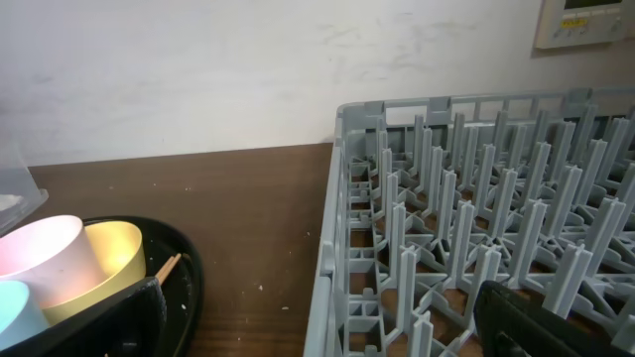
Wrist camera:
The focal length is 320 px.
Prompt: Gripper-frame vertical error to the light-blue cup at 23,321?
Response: The gripper should go 10.5 centimetres down.

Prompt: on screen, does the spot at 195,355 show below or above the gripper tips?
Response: In the picture, the spot at 195,355 is below the gripper tips.

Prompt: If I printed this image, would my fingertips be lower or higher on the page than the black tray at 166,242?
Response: In the image, the fingertips appear lower than the black tray at 166,242.

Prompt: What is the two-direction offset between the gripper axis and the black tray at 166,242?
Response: The gripper should go 18.0 centimetres left and 16.0 centimetres down.

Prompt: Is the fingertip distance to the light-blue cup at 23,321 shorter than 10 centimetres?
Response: No

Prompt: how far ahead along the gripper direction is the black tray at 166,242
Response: Something like 24.4 centimetres.

